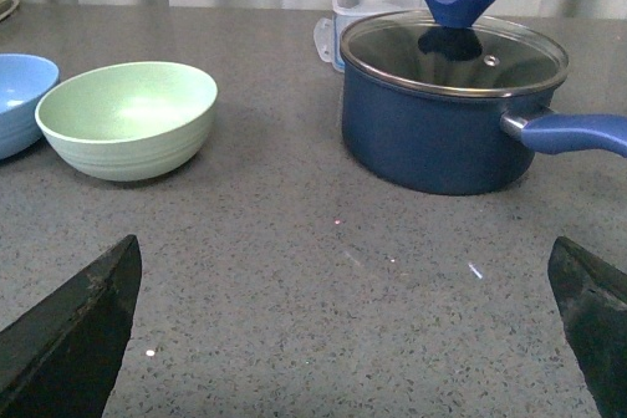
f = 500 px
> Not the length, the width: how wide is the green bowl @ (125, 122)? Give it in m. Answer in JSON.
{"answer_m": 0.128}
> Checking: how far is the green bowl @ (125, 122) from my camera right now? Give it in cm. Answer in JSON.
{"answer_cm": 44.2}
